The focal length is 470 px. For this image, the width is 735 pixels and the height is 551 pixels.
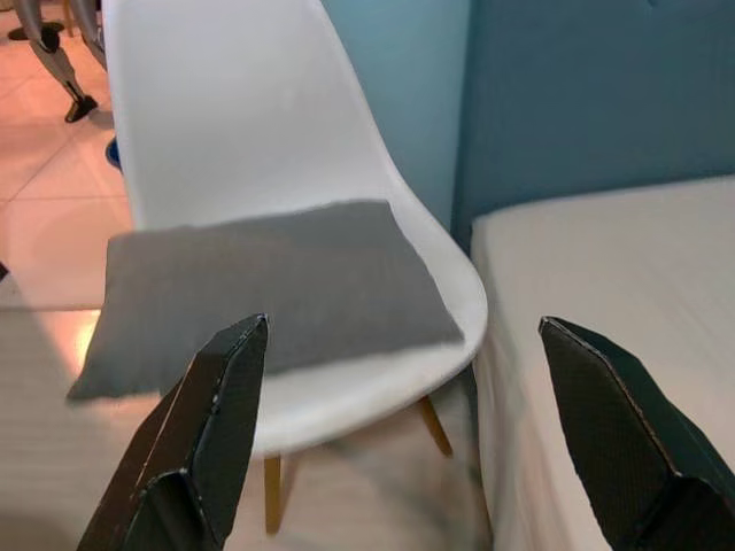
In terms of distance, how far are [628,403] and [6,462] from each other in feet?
3.777

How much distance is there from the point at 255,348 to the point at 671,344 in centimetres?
55.6

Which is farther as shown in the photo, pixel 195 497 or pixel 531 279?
pixel 531 279

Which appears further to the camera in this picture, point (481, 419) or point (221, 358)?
point (481, 419)

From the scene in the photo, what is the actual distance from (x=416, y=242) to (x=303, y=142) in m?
0.224

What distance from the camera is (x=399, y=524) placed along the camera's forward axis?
0.793 metres

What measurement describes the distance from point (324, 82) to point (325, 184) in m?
0.145

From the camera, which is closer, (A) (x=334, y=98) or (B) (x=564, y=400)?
(B) (x=564, y=400)

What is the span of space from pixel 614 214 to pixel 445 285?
35.7 cm

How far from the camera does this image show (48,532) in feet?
2.604

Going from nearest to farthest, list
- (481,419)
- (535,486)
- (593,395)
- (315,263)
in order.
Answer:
1. (593,395)
2. (535,486)
3. (315,263)
4. (481,419)

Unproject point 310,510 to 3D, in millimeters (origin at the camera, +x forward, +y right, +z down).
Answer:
(818, -103, 426)

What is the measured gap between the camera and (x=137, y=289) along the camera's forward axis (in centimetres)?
49.8

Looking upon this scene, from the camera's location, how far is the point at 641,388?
0.260 ft

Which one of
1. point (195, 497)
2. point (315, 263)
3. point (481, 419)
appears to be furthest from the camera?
point (481, 419)

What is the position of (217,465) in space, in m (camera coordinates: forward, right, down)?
(0.076, -0.025, 0.032)

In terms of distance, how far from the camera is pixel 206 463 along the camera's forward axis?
7.1 cm

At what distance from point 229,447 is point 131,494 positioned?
1.9cm

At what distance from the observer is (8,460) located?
2.926ft

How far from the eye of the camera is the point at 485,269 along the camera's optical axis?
664 mm

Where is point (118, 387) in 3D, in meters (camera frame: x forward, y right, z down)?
(0.439, -0.237, 0.112)

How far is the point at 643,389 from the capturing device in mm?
79

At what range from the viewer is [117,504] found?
0.062 m
